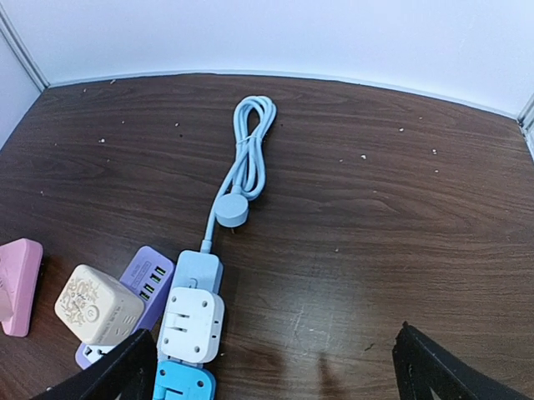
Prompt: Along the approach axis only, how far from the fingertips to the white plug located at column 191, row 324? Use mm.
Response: The white plug located at column 191, row 324 is 93 mm ahead.

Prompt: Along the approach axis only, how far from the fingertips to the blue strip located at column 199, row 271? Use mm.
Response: The blue strip located at column 199, row 271 is 154 mm ahead.

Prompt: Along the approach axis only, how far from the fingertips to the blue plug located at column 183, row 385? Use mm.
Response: The blue plug located at column 183, row 385 is 54 mm ahead.

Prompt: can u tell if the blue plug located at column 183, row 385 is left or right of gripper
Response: Easy: left.

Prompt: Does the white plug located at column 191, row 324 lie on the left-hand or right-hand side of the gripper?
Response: Should be left.

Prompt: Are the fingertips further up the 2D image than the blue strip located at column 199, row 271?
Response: No.

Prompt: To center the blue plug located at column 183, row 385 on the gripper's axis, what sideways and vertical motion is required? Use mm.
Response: Shift 76 mm left and 139 mm down.

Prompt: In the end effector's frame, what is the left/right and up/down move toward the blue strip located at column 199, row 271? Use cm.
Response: Move 7.3 cm left and 8.7 cm down.

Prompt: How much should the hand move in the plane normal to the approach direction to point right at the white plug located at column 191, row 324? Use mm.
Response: You'd move 69 mm left and 98 mm down.

